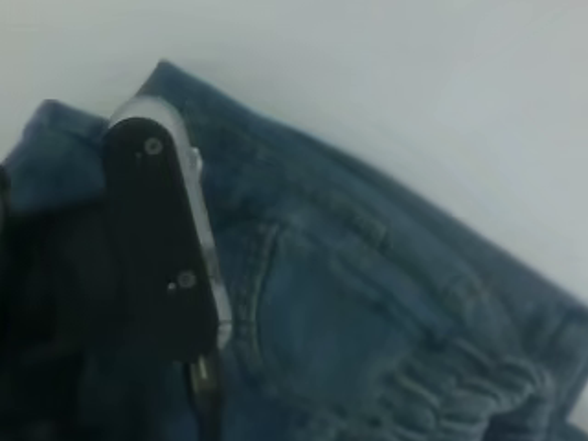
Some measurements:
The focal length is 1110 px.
Operator: distance camera point <315, 296>
a) 45.7 cm
b) 77.9 cm
Robot: a)
Operator: What is the distance between point <515, 24> and point <171, 403>, measured point to point?
a) 11.5 cm
b) 23.8 cm
c) 16.6 cm
Robot: b)
Operator: Tell me if point <497, 223> is nearer to the camera than 60 cm.
a) No
b) Yes
Robot: b)
Operator: Point <171, 403> closer than point <515, 24>?
a) No
b) Yes
Robot: b)
Operator: From where this photo was taken, how far away is point <230, 432>?
a) 21.4 cm
b) 10.4 cm
c) 44.0 cm
d) 90.6 cm
Robot: c)
Operator: Distance of point <101, 438> from the lens?
a) 72.7 cm
b) 44.5 cm
c) 27.3 cm
d) 118.7 cm
Robot: b)
